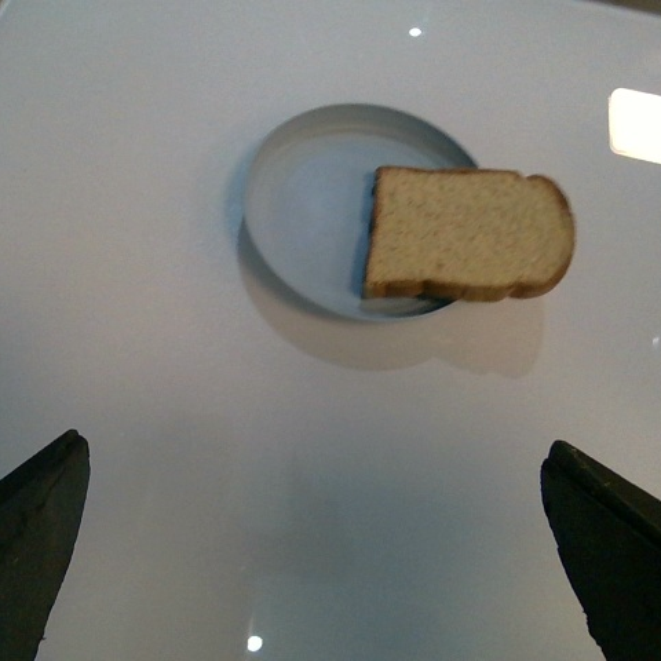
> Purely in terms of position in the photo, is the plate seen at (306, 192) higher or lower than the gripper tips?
Higher.
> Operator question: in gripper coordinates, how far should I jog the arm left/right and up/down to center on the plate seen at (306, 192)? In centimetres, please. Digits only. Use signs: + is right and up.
[2.7, -4.8]
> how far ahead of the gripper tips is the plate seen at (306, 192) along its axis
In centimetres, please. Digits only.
35.8
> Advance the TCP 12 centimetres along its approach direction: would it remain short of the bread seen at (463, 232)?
Yep.
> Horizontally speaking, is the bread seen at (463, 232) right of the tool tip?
Yep.
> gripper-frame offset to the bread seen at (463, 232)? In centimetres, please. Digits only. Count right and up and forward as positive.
[13.3, -5.8, 29.3]
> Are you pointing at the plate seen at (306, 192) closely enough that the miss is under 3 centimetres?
Nope.
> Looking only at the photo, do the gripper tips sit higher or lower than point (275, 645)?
Higher.
